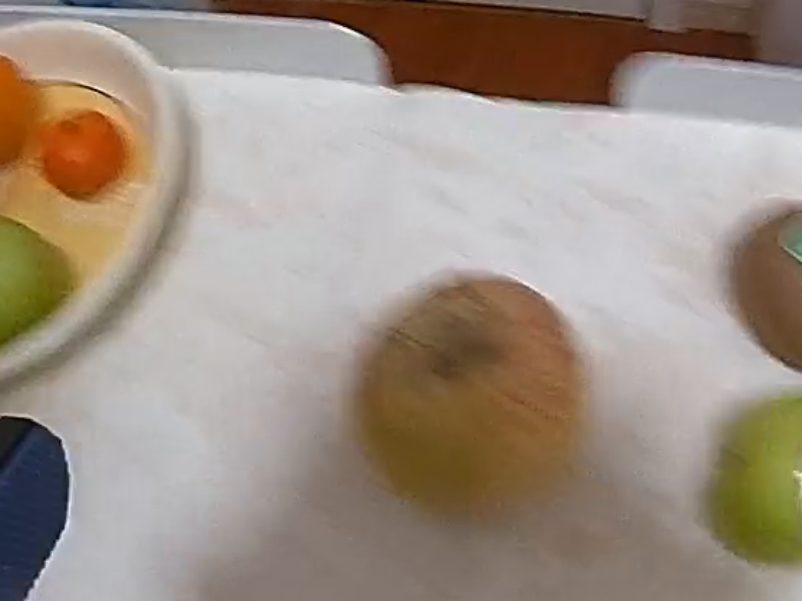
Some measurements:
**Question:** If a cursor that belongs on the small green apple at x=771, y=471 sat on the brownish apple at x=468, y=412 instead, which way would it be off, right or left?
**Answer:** left

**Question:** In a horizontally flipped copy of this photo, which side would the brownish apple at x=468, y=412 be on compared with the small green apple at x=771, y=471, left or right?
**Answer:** right

